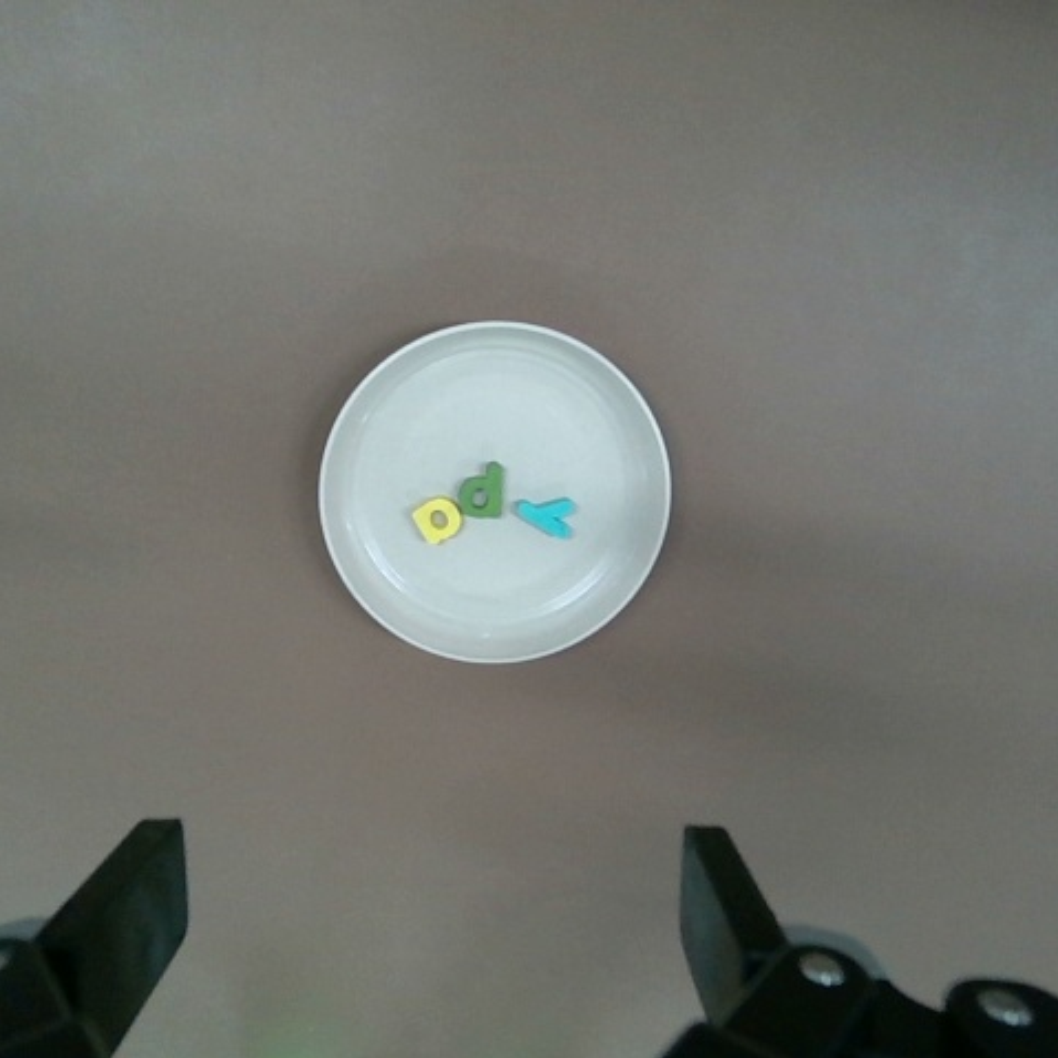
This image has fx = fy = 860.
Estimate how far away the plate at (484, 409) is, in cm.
48.5
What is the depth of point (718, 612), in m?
0.534
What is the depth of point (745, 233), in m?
0.473
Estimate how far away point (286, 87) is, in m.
0.443
